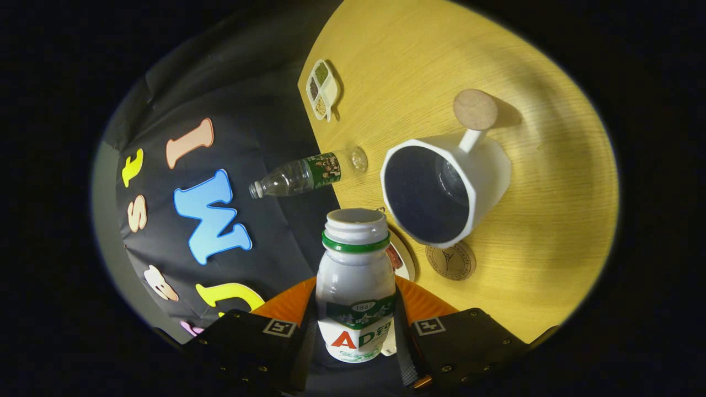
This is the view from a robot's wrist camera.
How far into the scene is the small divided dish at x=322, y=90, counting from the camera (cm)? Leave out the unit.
35.1
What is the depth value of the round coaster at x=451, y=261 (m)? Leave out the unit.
0.213
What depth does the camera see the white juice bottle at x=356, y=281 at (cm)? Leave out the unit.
9.3
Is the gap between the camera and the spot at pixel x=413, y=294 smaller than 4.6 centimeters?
no
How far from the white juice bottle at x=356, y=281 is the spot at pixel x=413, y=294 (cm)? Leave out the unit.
4.4
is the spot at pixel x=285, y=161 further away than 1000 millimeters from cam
no
